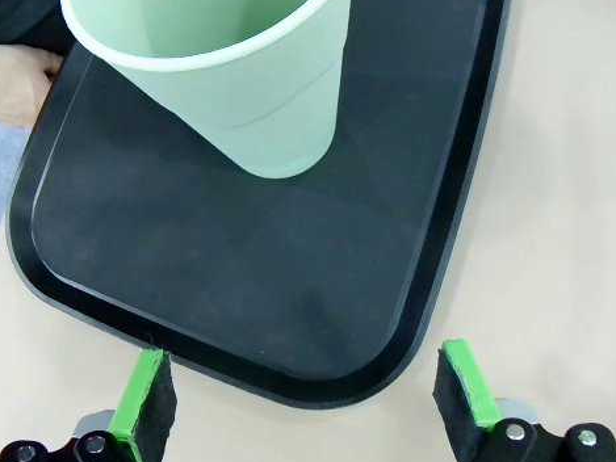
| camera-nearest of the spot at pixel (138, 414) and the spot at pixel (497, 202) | spot at pixel (138, 414) |
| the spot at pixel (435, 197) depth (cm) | 25.3 |
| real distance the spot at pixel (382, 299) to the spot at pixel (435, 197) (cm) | 6.2 |
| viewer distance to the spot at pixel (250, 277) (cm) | 25.7 |
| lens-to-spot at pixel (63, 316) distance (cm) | 26.7 |
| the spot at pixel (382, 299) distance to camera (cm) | 24.8 |
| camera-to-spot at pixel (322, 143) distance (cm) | 23.6 |
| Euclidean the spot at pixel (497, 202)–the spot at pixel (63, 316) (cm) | 26.8 |
